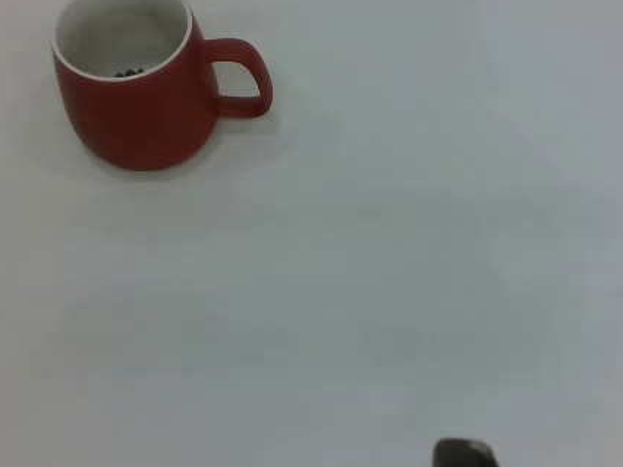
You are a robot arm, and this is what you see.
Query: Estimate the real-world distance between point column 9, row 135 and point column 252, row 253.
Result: 0.185 m
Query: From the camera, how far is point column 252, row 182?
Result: 0.562 m
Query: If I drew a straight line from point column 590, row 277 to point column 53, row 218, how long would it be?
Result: 0.325 m
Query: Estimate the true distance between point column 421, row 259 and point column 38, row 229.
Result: 0.234 m
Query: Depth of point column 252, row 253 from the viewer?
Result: 0.536 m
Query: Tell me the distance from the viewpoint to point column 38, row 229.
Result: 0.549 m
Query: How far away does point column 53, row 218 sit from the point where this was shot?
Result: 0.553 m
